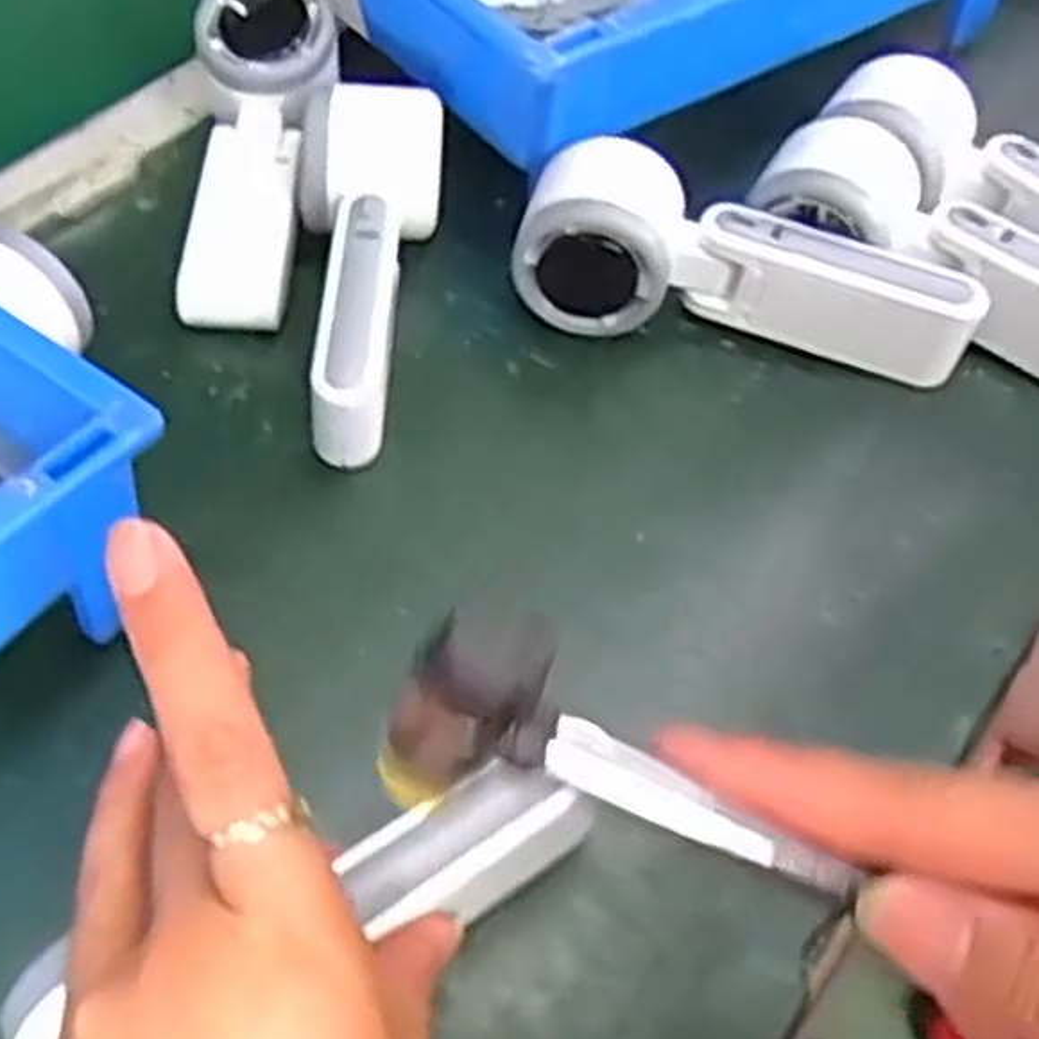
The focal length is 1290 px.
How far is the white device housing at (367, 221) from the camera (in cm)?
48.1
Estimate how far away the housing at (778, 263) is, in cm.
48.3
